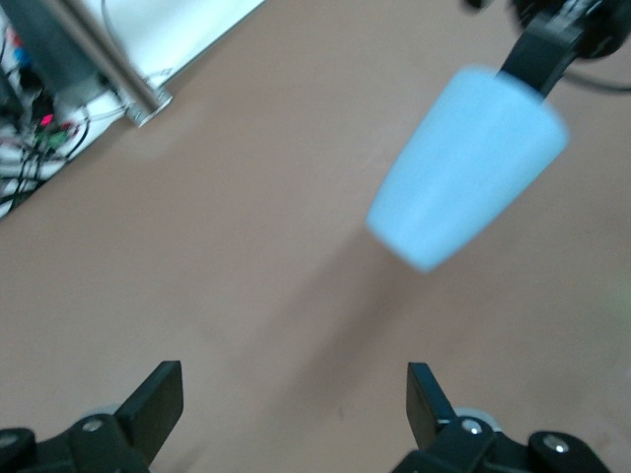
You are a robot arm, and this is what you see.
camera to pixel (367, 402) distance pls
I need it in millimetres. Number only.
660
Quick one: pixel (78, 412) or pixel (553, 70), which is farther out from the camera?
pixel (78, 412)
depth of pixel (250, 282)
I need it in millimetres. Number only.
689
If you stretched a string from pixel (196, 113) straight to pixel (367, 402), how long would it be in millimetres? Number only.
623
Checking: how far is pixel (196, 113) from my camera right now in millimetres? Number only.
740
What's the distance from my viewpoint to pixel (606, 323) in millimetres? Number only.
687
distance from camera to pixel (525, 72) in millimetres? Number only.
251
